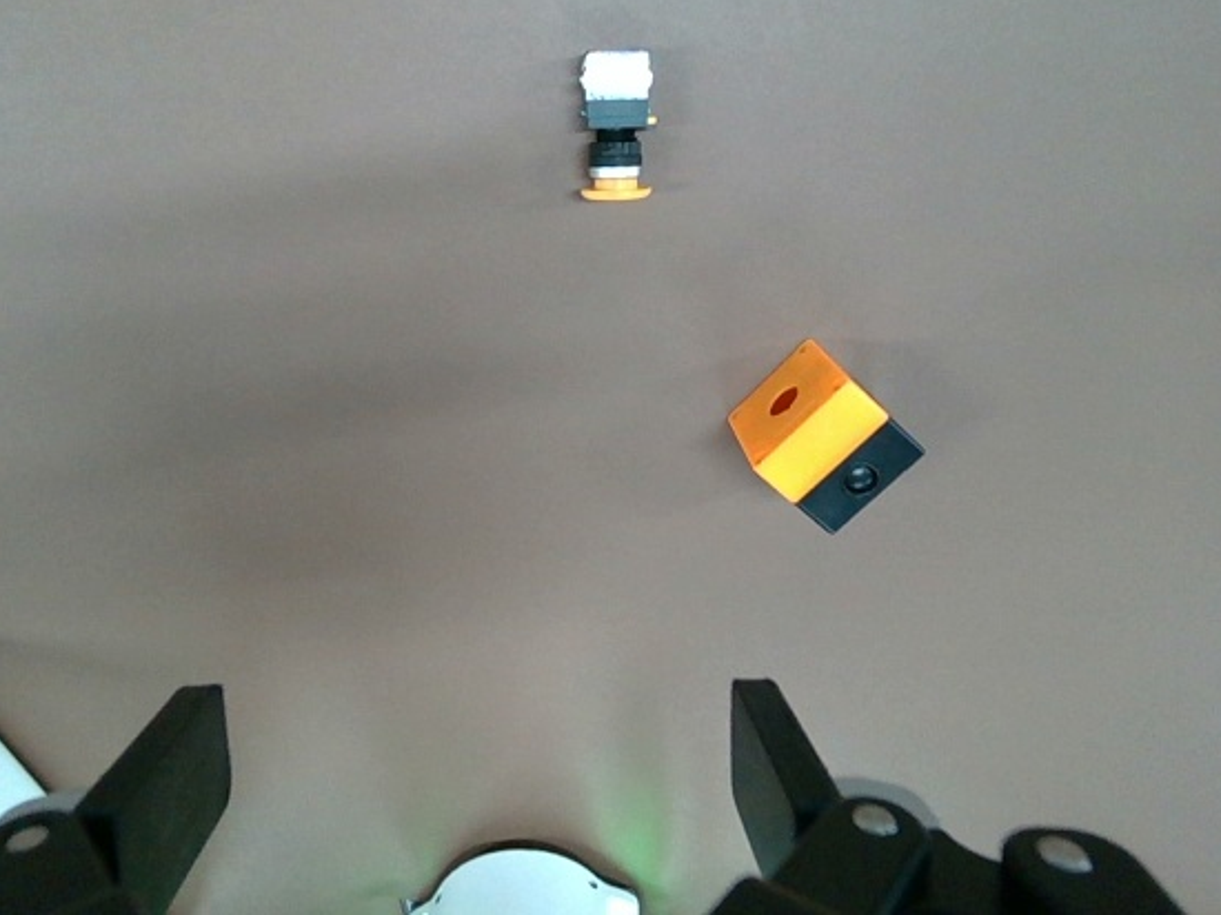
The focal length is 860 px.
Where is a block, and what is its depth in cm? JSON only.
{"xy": [820, 438], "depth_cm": 46.2}
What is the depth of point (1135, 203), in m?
0.489
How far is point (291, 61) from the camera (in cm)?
46.5
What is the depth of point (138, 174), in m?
0.487
